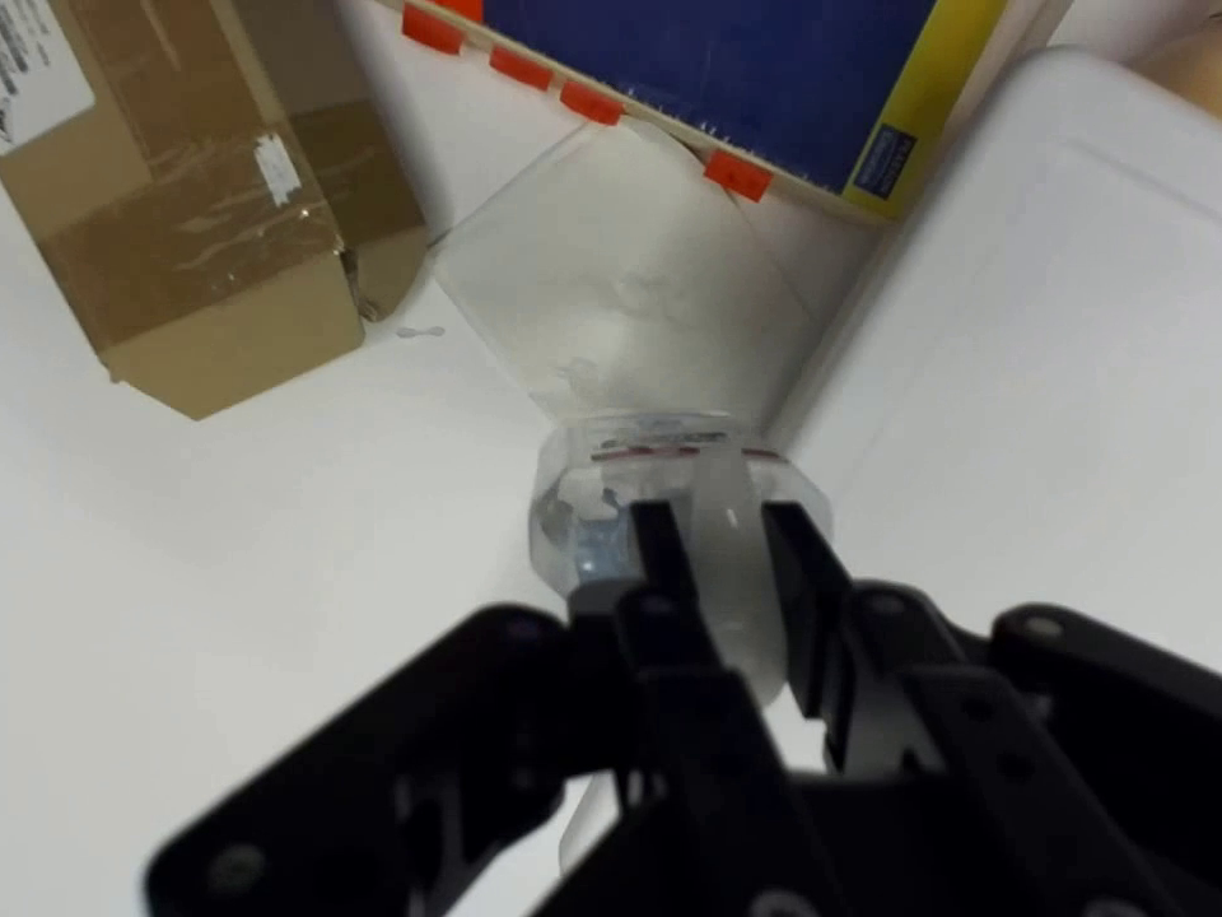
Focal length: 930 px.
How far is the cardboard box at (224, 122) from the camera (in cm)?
36.4
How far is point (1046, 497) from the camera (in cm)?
32.2
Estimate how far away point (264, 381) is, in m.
0.389
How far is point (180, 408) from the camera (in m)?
0.396
